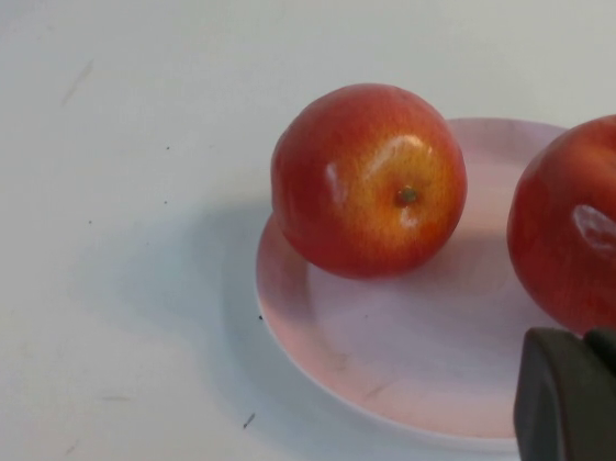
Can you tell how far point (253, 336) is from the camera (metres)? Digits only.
0.284

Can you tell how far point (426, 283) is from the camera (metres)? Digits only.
0.289

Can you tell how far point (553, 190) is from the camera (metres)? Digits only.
0.223

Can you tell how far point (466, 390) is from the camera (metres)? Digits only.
0.248

